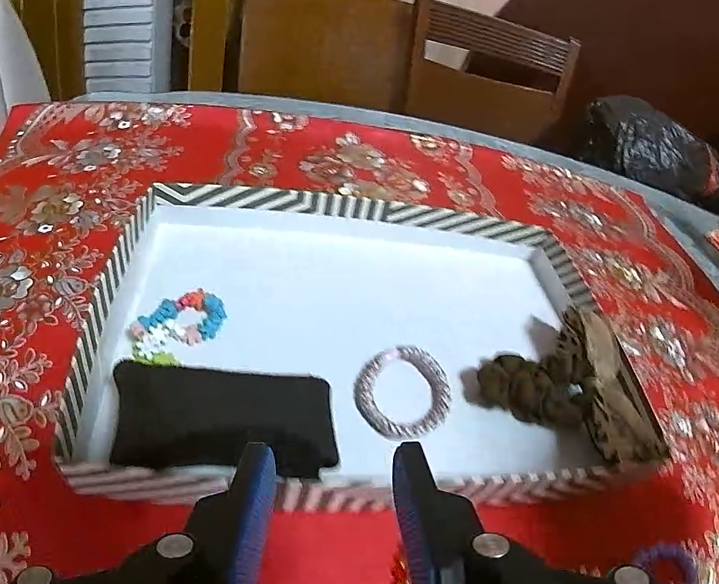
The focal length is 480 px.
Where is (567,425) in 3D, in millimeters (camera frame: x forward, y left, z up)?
(266, -130, -80)

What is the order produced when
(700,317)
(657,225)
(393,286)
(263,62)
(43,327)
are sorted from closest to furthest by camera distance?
1. (43,327)
2. (393,286)
3. (700,317)
4. (657,225)
5. (263,62)

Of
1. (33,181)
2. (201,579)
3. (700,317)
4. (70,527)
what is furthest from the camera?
(700,317)

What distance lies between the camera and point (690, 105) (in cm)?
105.6

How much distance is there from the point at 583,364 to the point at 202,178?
0.355 m

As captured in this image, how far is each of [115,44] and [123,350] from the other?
1.025 meters

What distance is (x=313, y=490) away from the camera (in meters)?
0.186

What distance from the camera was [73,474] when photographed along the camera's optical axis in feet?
0.552

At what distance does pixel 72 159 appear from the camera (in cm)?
41.2

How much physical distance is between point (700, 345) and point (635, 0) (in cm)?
104.9

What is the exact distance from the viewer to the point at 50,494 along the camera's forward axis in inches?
7.11

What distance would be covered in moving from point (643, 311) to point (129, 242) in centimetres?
44.8

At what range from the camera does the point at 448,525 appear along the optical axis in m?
0.083

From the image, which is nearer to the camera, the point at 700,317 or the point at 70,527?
the point at 70,527

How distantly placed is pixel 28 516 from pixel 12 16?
0.907 meters

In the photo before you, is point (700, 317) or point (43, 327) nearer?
point (43, 327)

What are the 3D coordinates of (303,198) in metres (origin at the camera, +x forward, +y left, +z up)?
(0.352, 0.042, 0.071)

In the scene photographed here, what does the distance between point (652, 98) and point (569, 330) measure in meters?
1.159

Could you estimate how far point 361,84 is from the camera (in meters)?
0.972

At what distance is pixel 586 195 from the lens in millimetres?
584

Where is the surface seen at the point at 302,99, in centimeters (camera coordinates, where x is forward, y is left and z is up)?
(99.6, 12.3, 43.4)

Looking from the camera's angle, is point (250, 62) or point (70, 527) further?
point (250, 62)

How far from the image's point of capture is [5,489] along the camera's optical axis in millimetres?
173
